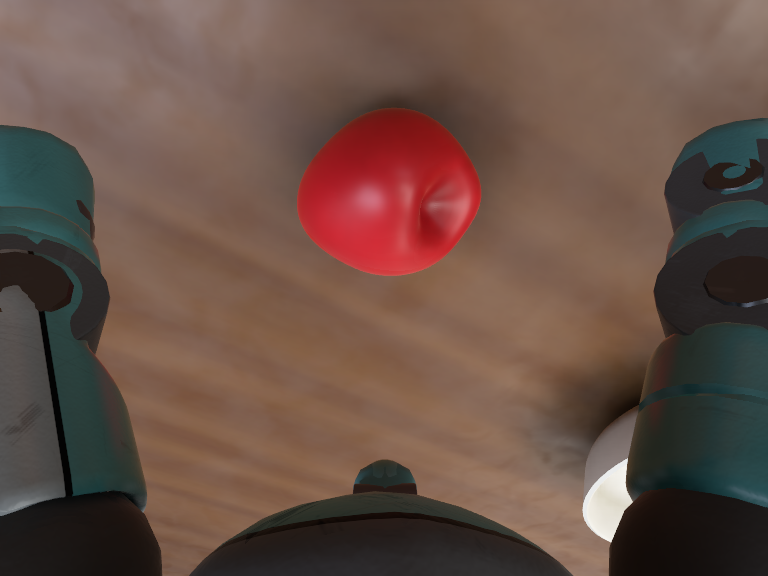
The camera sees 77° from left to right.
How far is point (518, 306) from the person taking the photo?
10.13 inches

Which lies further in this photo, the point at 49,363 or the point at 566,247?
the point at 566,247

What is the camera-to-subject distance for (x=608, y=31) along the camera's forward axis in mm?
173

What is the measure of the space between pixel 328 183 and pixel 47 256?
0.323ft

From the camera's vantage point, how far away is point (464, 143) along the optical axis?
201 millimetres

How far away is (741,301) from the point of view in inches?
2.61

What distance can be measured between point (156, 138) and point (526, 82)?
0.152m

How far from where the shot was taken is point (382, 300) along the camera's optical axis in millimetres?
258

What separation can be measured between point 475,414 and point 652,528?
27.2cm

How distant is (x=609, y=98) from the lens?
0.188 m

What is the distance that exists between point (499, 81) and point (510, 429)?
229 mm

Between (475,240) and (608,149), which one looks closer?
(608,149)

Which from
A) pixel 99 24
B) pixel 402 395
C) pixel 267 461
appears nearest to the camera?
pixel 99 24

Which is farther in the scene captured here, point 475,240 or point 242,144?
point 475,240

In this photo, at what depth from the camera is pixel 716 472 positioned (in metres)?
0.054

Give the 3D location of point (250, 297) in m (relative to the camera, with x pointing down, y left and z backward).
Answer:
(0.005, 0.071, -0.260)

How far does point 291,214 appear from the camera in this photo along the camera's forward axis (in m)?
0.226

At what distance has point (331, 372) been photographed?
11.68 inches

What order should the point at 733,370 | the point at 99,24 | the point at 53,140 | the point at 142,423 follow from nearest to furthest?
the point at 733,370 < the point at 53,140 < the point at 99,24 < the point at 142,423

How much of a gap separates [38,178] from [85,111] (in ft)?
0.458

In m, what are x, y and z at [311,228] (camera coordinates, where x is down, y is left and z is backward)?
(-0.022, 0.026, -0.176)

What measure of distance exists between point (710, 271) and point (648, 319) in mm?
211

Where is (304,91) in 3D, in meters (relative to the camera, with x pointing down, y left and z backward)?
(-0.077, 0.031, -0.190)
